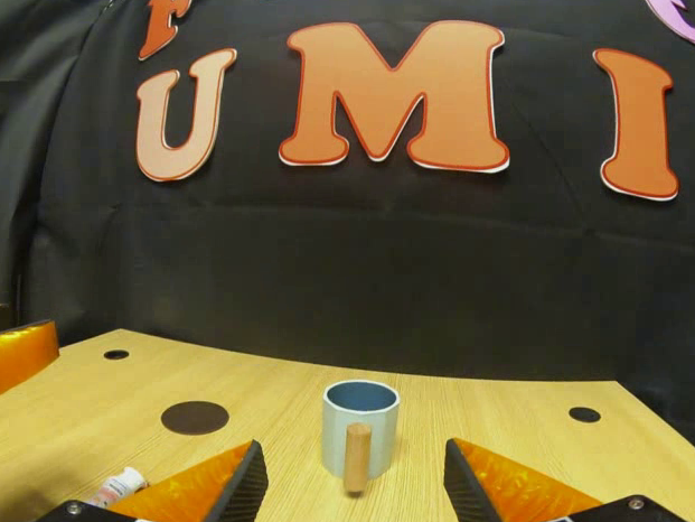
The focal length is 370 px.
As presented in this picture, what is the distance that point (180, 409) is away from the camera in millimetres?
429

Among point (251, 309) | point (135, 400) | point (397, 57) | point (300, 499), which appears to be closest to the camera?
point (300, 499)

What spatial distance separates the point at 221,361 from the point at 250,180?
38.2cm

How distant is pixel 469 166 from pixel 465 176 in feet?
0.065

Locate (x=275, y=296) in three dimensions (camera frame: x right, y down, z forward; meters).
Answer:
(-0.131, 0.072, 0.645)

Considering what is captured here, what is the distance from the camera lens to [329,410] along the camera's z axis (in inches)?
12.71

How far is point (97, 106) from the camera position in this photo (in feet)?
2.181

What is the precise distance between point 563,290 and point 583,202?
0.559 feet

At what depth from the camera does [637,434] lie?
1.098 ft

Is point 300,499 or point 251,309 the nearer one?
point 300,499

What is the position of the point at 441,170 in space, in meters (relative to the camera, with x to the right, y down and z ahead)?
(0.146, -0.162, 0.534)

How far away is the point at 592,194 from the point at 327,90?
0.479 meters

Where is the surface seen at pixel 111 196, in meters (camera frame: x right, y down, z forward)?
(-0.574, -0.193, 0.728)

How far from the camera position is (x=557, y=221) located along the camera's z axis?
1.642 feet

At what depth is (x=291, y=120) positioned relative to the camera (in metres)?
0.579

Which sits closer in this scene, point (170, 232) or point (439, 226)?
point (439, 226)

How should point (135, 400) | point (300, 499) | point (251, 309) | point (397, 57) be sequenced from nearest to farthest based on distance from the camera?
point (300, 499)
point (135, 400)
point (397, 57)
point (251, 309)

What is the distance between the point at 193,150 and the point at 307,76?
0.274 meters

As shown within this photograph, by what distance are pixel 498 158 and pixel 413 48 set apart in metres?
0.258

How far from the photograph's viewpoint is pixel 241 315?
26.39 inches

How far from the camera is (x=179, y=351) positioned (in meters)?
0.649

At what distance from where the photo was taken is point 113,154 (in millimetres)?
715
